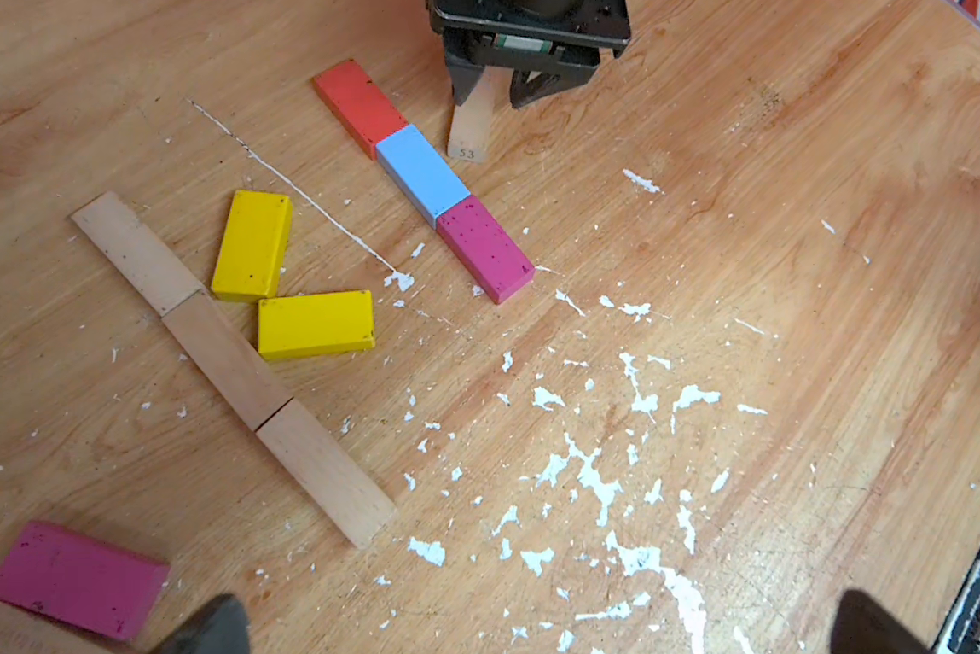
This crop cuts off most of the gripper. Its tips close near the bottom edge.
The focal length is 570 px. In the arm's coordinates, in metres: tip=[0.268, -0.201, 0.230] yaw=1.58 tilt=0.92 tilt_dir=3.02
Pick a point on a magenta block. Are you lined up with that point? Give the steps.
Magenta block: pixel (485, 249)
Spot straight below the gripper: (468, 596)
Error right in the picture: about 0.002 m
Error up in the picture: about 0.173 m
Picture right, in the arm's axes = (cos(yaw), sin(yaw)) = (cos(1.58), sin(1.58)) = (-0.009, 1.000)
Picture up, in the arm's axes = (-sin(yaw), cos(yaw)) = (-1.000, -0.009)
Move = error right * picture right + error up * picture up = 0.002 * (-0.009, 1.000) + 0.173 * (-1.000, -0.009) = (-0.173, 0.000) m
Target = tip + move = (0.268, -0.201) + (-0.173, 0.000) = (0.095, -0.201) m
Length of the move = sqrt((-0.173)^2 + 0.000^2) = 0.173 m
Lined up (within 0.02 m)? 0.173 >= 0.02, so no
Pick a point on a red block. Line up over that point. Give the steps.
Red block: pixel (360, 106)
Spot straight below the gripper: (468, 596)
Error right in the picture: about -0.081 m
Error up in the picture: about 0.263 m
Picture right, in the arm's axes = (cos(yaw), sin(yaw)) = (cos(1.58), sin(1.58)) = (-0.009, 1.000)
Picture up, in the arm's axes = (-sin(yaw), cos(yaw)) = (-1.000, -0.009)
Move = error right * picture right + error up * picture up = -0.081 * (-0.009, 1.000) + 0.263 * (-1.000, -0.009) = (-0.262, -0.083) m
Target = tip + move = (0.268, -0.201) + (-0.262, -0.083) = (0.006, -0.284) m
Length of the move = sqrt((-0.262)^2 + (-0.083)^2) = 0.275 m
Lined up before the move (within 0.02 m)? 0.275 >= 0.02, so no
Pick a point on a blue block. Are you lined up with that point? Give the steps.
Blue block: pixel (425, 174)
Spot straight below the gripper: (468, 596)
Error right in the picture: about -0.037 m
Error up in the picture: about 0.218 m
Picture right, in the arm's axes = (cos(yaw), sin(yaw)) = (cos(1.58), sin(1.58)) = (-0.009, 1.000)
Picture up, in the arm's axes = (-sin(yaw), cos(yaw)) = (-1.000, -0.009)
Move = error right * picture right + error up * picture up = -0.037 * (-0.009, 1.000) + 0.218 * (-1.000, -0.009) = (-0.218, -0.039) m
Target = tip + move = (0.268, -0.201) + (-0.218, -0.039) = (0.050, -0.240) m
Length of the move = sqrt((-0.218)^2 + (-0.039)^2) = 0.221 m
Lined up (within 0.02 m)? 0.221 >= 0.02, so no
